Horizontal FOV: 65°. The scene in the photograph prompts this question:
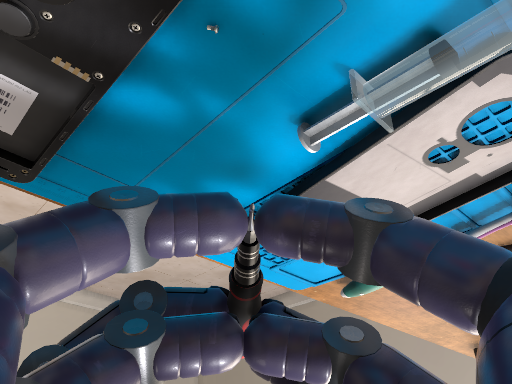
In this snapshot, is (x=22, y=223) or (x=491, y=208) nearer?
(x=22, y=223)

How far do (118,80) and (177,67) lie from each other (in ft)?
0.080

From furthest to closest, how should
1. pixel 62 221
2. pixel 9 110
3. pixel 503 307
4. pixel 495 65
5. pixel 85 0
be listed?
pixel 9 110 → pixel 495 65 → pixel 85 0 → pixel 62 221 → pixel 503 307

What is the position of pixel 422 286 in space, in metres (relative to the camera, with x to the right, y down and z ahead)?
(0.039, 0.022, 0.095)

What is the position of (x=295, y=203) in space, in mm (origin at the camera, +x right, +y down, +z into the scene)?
(11, 3, 117)

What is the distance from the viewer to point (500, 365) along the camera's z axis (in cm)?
6.3

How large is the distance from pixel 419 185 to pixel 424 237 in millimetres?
112

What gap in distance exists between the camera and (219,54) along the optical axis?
142 millimetres

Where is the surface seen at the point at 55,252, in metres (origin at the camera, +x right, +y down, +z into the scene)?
(-0.045, 0.014, 0.090)

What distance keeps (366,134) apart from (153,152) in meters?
0.097

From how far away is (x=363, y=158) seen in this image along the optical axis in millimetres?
185

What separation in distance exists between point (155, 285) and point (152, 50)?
0.092 meters

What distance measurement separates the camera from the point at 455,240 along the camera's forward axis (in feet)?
0.312

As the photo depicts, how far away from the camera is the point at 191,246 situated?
4.48 inches

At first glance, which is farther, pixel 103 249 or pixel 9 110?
pixel 9 110

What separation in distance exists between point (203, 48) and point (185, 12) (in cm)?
1.4

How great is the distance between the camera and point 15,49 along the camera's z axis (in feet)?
0.451

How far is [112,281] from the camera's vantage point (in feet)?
7.780

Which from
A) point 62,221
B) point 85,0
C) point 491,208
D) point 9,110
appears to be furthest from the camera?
point 491,208

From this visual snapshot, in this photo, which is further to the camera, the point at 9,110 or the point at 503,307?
the point at 9,110

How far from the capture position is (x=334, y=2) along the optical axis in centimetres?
12.5

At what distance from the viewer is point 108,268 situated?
102 millimetres
